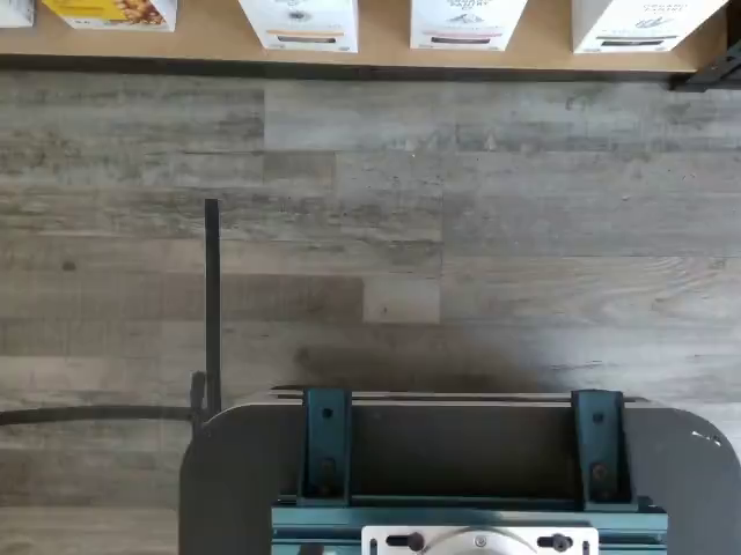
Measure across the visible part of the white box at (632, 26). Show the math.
Actual size ≈ 14.3 cm
Edges: (572, 26), (698, 26)
Size in the image = 698 - 572 = 126 px
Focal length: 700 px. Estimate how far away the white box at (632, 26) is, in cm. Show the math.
Depth = focal length × actual size / size in the image = 700 × 14.3 / 126 = 79.4 cm
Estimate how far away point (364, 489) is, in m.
0.629
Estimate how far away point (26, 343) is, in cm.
97.6
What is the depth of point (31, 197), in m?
0.977
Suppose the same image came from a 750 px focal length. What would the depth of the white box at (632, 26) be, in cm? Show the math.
Depth = focal length × actual size / size in the image = 750 × 14.3 / 126 = 85.1 cm
